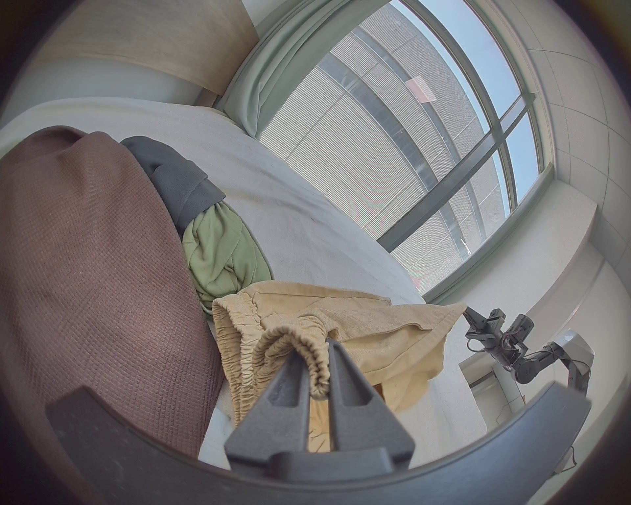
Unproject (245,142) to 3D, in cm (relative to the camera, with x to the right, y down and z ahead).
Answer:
(-28.4, -45.1, 59.0)

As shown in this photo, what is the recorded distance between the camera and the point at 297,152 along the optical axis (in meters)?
1.022

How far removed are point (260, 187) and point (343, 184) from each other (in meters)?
0.921

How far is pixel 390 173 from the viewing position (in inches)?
45.70

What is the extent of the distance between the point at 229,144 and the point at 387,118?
1004 millimetres

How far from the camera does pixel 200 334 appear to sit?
0.103m

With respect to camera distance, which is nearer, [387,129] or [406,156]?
[387,129]

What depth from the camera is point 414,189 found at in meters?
1.250

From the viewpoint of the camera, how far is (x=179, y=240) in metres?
0.120

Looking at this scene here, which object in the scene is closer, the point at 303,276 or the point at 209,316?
the point at 209,316

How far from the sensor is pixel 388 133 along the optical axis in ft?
3.089

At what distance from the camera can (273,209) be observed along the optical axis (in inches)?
14.03

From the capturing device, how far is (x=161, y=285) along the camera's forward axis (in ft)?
0.295

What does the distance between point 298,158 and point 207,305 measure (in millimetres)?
1134

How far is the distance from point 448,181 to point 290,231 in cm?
152.4

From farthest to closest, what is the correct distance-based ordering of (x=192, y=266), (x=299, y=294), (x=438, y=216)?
(x=438, y=216) > (x=299, y=294) > (x=192, y=266)

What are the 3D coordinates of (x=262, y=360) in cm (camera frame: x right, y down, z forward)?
(-3.0, 6.0, 8.3)

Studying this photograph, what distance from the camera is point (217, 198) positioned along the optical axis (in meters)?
0.187

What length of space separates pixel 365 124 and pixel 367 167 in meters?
0.299

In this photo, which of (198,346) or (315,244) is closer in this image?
(198,346)

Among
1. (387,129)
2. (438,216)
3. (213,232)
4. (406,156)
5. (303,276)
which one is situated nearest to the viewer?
(213,232)

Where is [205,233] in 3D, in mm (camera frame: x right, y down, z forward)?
(-102, -18, 142)

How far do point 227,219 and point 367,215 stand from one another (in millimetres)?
1309
